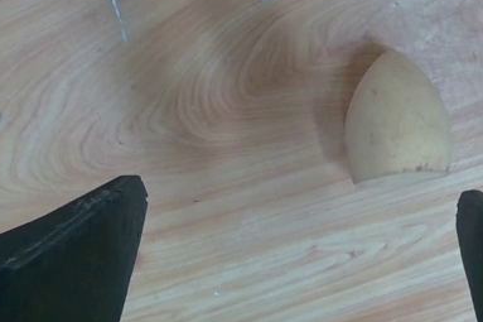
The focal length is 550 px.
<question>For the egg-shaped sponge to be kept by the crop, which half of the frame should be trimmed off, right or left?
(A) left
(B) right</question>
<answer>(A) left</answer>
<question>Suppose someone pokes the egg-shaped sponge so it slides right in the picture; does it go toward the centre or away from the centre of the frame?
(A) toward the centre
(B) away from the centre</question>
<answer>(B) away from the centre</answer>
